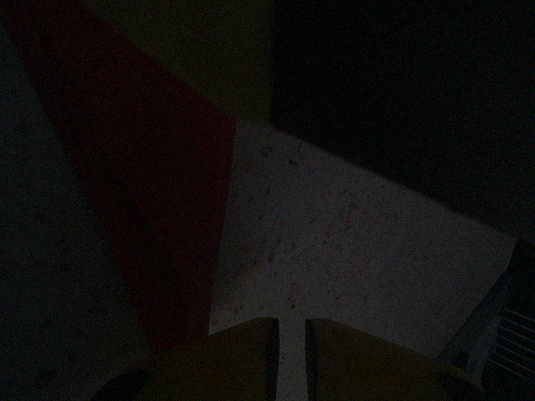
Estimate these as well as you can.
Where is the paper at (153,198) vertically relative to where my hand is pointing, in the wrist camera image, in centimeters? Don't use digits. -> up four centimetres
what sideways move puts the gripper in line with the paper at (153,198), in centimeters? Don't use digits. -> left three centimetres
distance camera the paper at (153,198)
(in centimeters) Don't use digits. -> seven centimetres
